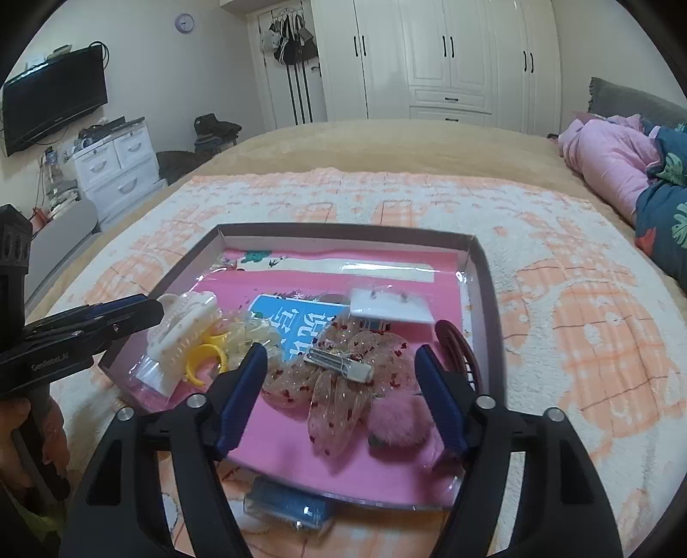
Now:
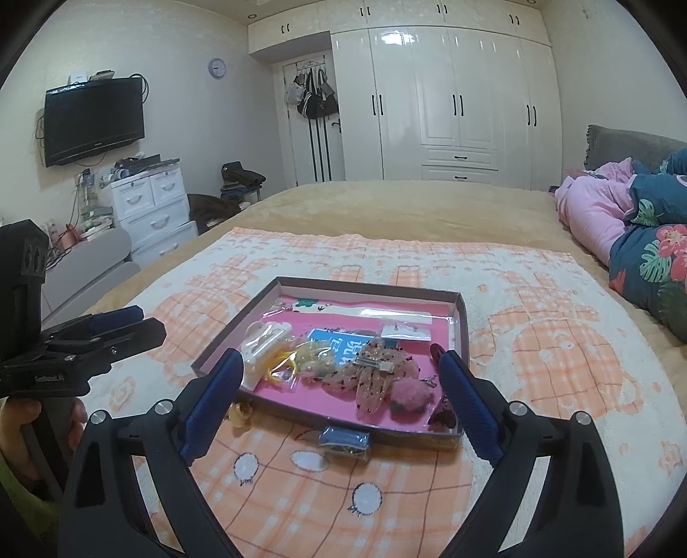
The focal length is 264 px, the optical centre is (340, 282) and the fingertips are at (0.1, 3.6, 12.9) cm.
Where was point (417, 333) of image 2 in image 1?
[407, 306]
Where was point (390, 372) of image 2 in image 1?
[366, 382]
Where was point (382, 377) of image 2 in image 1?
[352, 390]
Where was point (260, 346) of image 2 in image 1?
[170, 331]
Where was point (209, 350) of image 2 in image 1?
[122, 339]
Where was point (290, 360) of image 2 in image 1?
[218, 350]
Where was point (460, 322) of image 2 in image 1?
[479, 279]
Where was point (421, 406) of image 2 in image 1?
[420, 441]
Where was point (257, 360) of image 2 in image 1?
[164, 353]
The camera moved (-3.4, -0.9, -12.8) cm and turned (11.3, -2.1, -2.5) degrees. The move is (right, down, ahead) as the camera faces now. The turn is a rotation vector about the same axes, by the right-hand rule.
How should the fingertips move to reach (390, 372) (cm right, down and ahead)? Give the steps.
Same point in image 1: (366, 382)
Lens distortion: small
With the camera's turn undone = (366, 382) rotated by (-11.3, 2.1, 2.5) degrees = (373, 449)
Parallax in y = 449 − 372 = 77 px
Pixels from centre = 449 − 282 = 167 px
Depth = (focal length × move down − pixels from centre × move ahead) ÷ parallax = (264 × (-0.9) − 167 × (-12.8)) ÷ 77 = (-237.6 − (-2137.6)) ÷ 77 = 1900 ÷ 77 = 24.7 cm
Right of the camera ≈ 4.9 cm
Down from the camera ≈ 8.9 cm
From the fingertips = (right, down, depth) − fingertips = (4.9, 8.9, 24.7) − (0.1, 3.6, 12.9) = (4.8, 5.3, 11.8) cm
Is that point where the fingertips would close? no
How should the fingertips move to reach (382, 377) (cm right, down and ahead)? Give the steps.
Same point in image 1: (352, 390)
Lens distortion: small
With the camera's turn undone = (352, 390) rotated by (-11.3, 2.1, 2.5) degrees = (357, 458)
Parallax in y = 458 − 377 = 81 px
Pixels from centre = 458 − 282 = 176 px
Depth = (focal length × move down − pixels from centre × move ahead) ÷ parallax = (264 × (-0.9) − 176 × (-12.8)) ÷ 81 = (-237.6 − (-2252.8)) ÷ 81 = 2015.2 ÷ 81 = 24.9 cm
Right of the camera ≈ 4.1 cm
Down from the camera ≈ 9.4 cm
From the fingertips = (right, down, depth) − fingertips = (4.1, 9.4, 24.9) − (0.1, 3.6, 12.9) = (4.0, 5.8, 12.0) cm
Is that point where the fingertips would close? no
